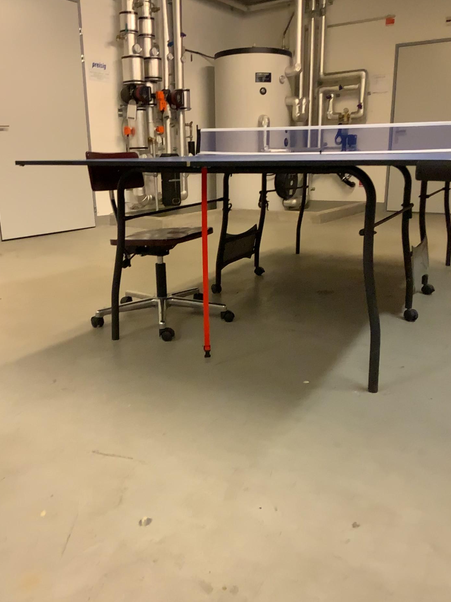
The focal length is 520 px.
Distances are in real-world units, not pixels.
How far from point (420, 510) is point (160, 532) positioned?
22.6 inches

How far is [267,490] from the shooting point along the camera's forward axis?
1.22 m

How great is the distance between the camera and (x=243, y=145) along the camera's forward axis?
114 inches

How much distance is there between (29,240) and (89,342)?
299 centimetres

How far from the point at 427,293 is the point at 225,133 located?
1.44 meters

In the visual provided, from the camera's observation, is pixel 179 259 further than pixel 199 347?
Yes

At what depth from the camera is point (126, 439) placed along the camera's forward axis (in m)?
1.45

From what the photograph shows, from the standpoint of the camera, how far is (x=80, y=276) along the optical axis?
3362 millimetres

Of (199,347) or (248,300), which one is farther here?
(248,300)

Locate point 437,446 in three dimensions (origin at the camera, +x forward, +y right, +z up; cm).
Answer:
(140, 57, -39)

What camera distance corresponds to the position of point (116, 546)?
3.47 feet

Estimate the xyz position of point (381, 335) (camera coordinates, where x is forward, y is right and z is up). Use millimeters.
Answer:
(2239, 677, -148)

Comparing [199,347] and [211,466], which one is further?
[199,347]

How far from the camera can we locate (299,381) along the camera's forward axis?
181cm

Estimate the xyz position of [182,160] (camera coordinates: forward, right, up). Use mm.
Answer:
(1680, -140, 459)

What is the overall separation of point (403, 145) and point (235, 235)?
3.51 feet

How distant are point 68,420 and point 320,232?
11.8 ft

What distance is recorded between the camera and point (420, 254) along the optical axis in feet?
9.21

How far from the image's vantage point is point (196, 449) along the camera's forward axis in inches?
55.1

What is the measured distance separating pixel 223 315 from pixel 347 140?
3.66ft

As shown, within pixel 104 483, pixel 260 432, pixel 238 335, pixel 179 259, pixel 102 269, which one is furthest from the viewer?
pixel 102 269

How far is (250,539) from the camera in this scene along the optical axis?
3.51ft

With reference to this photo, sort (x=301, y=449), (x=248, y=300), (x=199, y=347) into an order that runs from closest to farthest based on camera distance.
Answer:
1. (x=301, y=449)
2. (x=199, y=347)
3. (x=248, y=300)
